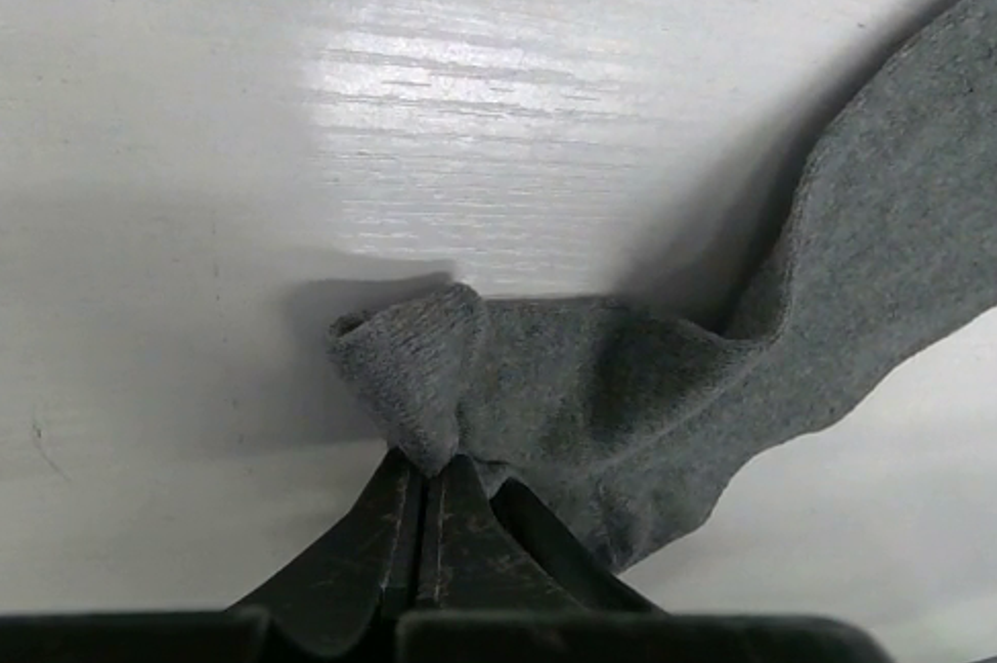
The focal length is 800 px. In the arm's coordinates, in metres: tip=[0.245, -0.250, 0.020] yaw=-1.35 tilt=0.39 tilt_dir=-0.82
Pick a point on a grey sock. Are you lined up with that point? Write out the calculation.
Grey sock: at (959, 181)
Where the gripper would land: (411, 421)
Offset right in the picture ≈ 0.116 m
Offset up in the picture ≈ 0.034 m
Picture right, in the arm's axes = (cos(yaw), sin(yaw)) = (cos(-1.35), sin(-1.35)) = (0.219, -0.976)
Picture up, in the arm's axes = (-sin(yaw), cos(yaw)) = (0.976, 0.219)
Move = offset right × picture right + offset up × picture up = 0.116 × (0.219, -0.976) + 0.034 × (0.976, 0.219) = (0.059, -0.106) m
Goal = tip + move = (0.245, -0.250) + (0.059, -0.106) = (0.304, -0.356) m
Distance to move = √(0.059² + (-0.106)²) = 0.121 m
Lined up (within 0.02 m)? 0.121 ≥ 0.02, so no
